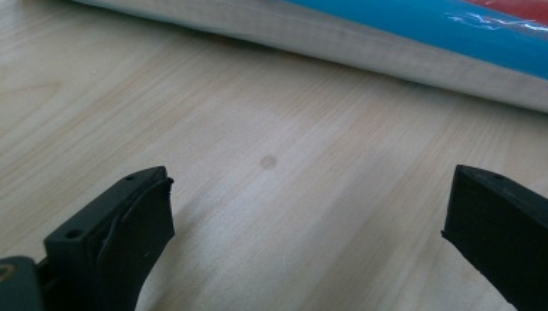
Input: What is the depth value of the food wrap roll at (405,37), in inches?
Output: 4.8in.
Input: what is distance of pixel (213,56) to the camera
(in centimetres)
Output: 14.0cm.
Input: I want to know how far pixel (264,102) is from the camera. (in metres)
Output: 0.132m.
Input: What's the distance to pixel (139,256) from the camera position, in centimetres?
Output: 7.2cm.
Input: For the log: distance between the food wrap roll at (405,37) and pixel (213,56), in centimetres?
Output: 8.1cm.
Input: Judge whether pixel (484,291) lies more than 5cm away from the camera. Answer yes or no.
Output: Yes.
